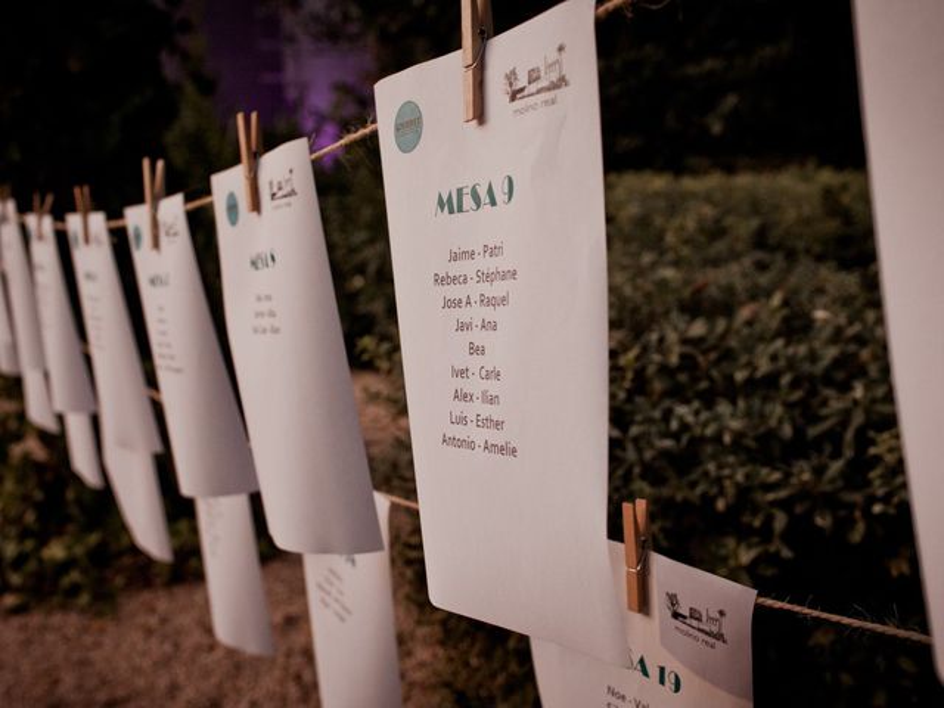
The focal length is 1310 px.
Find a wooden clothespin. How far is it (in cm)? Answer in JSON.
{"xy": [636, 553], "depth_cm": 82.9}
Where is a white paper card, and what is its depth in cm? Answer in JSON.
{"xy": [294, 360], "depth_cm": 95.2}
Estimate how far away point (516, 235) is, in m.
0.753
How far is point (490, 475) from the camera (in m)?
0.793
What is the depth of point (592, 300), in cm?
72.4
